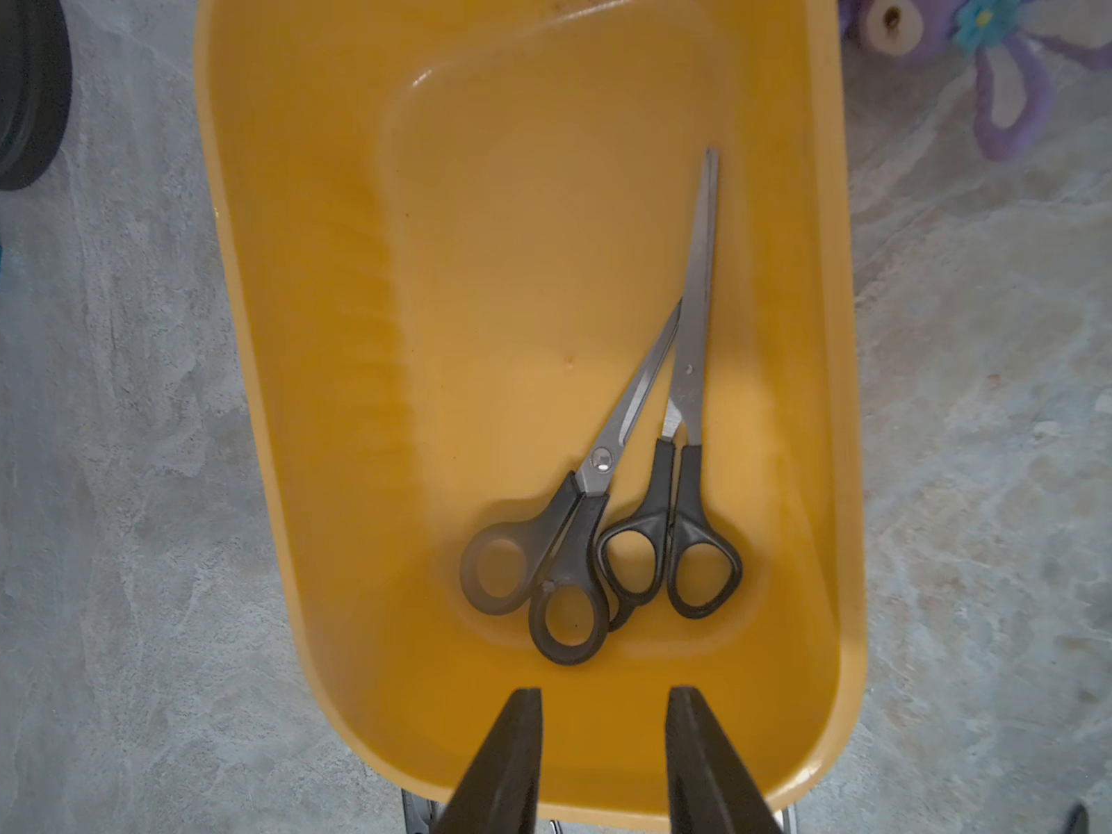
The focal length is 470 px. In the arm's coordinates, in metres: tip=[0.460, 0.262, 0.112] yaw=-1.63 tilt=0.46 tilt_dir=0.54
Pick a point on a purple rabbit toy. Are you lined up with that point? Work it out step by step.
Purple rabbit toy: pixel (1103, 33)
Going straight down, the gripper lands at: (667, 560)
Gap right in the image ~ 0.104 m
Gap up in the image ~ 0.138 m
Image right, in the arm's axes = (cos(yaw), sin(yaw)) = (cos(-1.63), sin(-1.63)) = (-0.059, -0.998)
Image up, in the arm's axes = (-sin(yaw), cos(yaw)) = (0.998, -0.059)
Move = gap right * image right + gap up * image up = 0.104 * (-0.059, -0.998) + 0.138 * (0.998, -0.059) = (0.132, -0.112) m
New position = tip + move = (0.460, 0.262) + (0.132, -0.112) = (0.592, 0.150) m
Distance to move = sqrt(0.132**2 + (-0.112)**2) = 0.173 m
Lined up (within 0.02 m)? 0.173 >= 0.02, so no
